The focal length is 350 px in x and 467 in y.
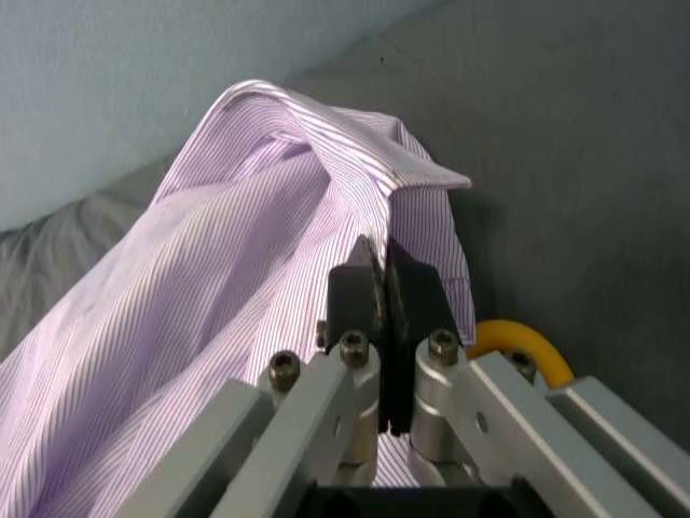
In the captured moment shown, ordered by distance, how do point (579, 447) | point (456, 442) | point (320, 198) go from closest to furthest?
point (579, 447), point (456, 442), point (320, 198)

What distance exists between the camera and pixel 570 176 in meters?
0.186

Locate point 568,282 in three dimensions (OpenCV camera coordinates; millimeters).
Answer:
(109, 7, 168)

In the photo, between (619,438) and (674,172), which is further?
(674,172)

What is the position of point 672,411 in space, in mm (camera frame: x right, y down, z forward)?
(130, 44, 137)

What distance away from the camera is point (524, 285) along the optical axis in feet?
0.581

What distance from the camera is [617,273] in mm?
159

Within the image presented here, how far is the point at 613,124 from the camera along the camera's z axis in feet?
0.608

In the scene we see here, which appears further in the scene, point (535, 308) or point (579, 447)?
point (535, 308)

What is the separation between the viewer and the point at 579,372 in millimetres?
155

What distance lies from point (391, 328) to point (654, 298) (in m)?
0.126

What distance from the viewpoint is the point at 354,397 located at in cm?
8.7

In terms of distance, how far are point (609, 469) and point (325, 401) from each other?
5.1 cm

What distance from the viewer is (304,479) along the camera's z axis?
65 millimetres

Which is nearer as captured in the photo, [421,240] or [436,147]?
[421,240]

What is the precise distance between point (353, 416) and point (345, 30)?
12.10 inches

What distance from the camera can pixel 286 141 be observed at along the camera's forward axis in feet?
0.686

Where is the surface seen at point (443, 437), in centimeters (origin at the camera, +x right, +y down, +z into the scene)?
(2.7, 3.5, 9.4)

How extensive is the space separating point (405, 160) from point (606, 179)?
11.3 cm

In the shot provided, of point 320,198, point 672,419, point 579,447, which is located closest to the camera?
point 579,447

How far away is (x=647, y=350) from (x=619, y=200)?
5.7 centimetres

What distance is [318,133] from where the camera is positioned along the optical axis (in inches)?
6.17

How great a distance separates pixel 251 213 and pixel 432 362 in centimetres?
13.2
